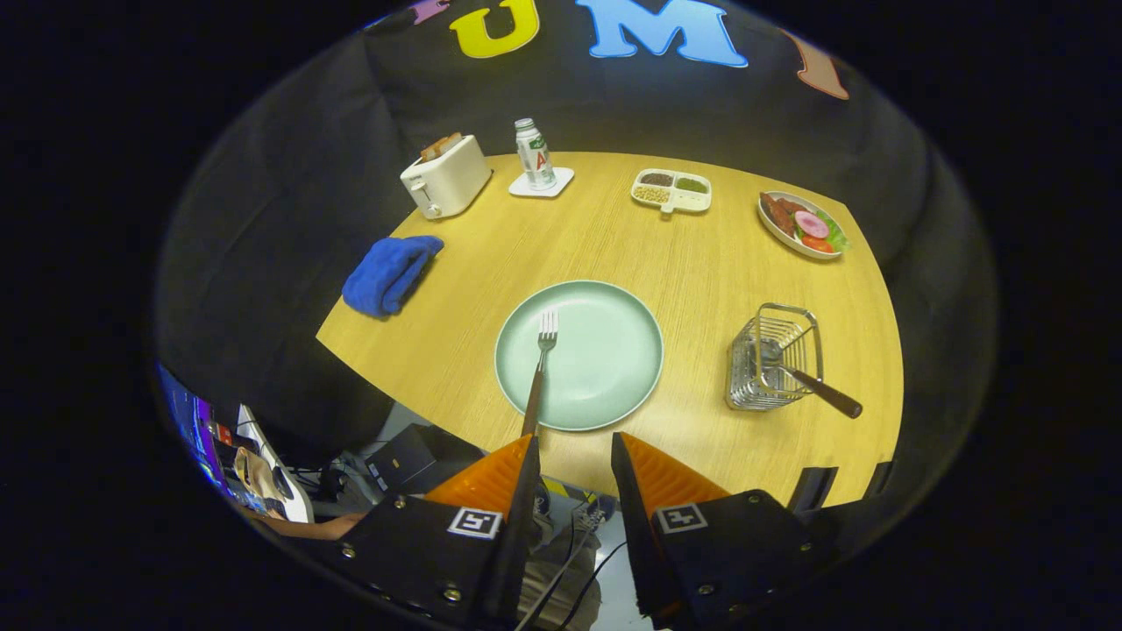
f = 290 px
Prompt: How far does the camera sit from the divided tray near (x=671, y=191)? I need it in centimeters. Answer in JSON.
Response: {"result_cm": 48.9}

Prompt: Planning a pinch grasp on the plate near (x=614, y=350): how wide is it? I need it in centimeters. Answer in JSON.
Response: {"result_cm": 20.4}

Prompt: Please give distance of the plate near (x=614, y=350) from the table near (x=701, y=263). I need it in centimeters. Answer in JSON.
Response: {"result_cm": 21.7}

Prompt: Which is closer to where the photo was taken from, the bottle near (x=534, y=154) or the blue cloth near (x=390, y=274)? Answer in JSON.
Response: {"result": "blue cloth"}

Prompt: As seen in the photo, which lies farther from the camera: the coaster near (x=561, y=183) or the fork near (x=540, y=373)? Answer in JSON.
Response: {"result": "coaster"}

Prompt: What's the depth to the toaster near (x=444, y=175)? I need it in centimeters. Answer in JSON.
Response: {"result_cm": 48.6}

